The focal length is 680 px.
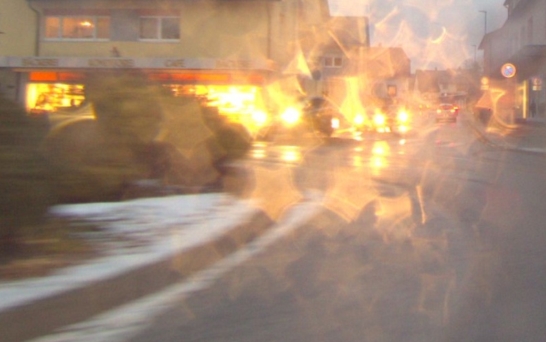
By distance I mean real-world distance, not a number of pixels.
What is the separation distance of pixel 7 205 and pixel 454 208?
5.18 meters

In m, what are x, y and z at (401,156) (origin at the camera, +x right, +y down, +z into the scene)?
(3.15, -0.31, 16.44)

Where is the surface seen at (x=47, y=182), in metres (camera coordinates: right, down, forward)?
(-1.58, 0.06, 5.27)

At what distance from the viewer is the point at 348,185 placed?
10.1 metres

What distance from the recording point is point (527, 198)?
9484mm

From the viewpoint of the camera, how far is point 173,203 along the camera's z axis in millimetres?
7206

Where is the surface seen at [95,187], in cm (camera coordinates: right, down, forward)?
(-172, 13, 726)

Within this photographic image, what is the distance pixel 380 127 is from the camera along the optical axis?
29.6m

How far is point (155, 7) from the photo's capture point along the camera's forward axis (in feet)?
111

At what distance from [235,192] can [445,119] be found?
159 ft

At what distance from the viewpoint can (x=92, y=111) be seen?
336 inches

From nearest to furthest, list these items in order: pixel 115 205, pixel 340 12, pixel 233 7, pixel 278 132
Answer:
pixel 115 205, pixel 278 132, pixel 233 7, pixel 340 12

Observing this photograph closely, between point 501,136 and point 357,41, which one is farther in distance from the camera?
point 357,41

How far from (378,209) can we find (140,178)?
270cm

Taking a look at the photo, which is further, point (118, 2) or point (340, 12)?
point (340, 12)

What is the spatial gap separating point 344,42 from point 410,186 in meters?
51.7

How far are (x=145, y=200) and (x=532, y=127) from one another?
997 inches

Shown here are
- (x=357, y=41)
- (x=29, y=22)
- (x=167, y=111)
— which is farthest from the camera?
(x=357, y=41)

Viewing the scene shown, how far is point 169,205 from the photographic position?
717 cm

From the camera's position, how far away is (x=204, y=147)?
8475 millimetres

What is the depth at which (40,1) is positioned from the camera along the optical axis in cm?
3510

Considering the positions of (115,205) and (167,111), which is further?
(167,111)

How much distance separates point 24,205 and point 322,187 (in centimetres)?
523
